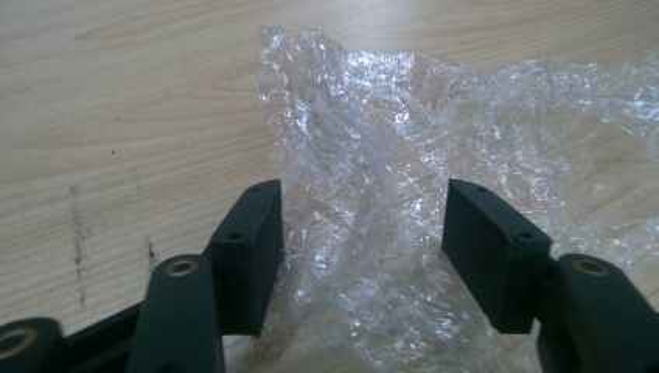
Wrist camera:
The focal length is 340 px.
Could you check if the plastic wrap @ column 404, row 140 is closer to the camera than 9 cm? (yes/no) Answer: No.
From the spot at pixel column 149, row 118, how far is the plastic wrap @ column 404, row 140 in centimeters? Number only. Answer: 10.2
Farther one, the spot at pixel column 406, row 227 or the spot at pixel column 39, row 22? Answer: spot at pixel column 39, row 22
